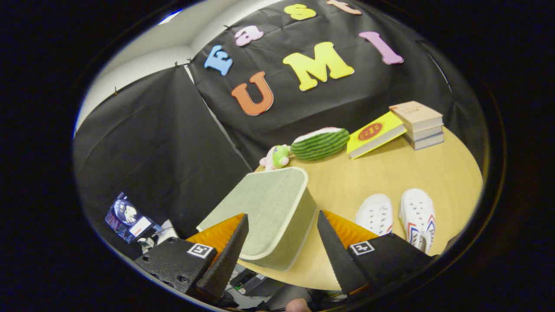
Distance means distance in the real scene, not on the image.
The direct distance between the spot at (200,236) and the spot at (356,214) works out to 34.9 cm.
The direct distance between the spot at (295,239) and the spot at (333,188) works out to 24.6 cm.
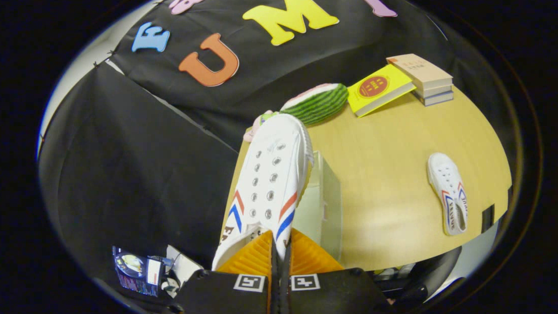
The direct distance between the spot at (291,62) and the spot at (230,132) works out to 69.0 cm.
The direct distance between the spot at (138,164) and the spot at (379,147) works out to 121.7 cm.
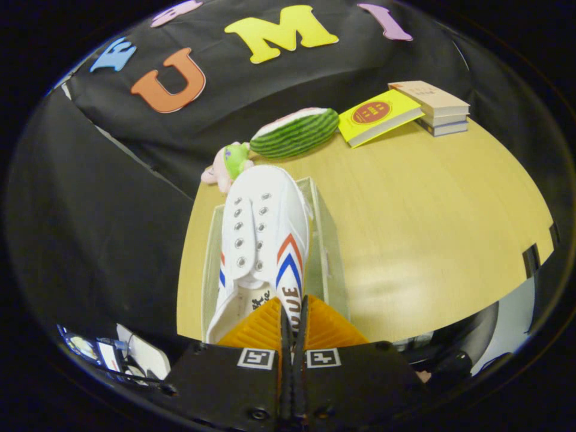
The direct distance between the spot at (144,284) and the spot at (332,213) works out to 95.8 cm.
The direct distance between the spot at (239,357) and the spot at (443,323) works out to 37.2 cm.
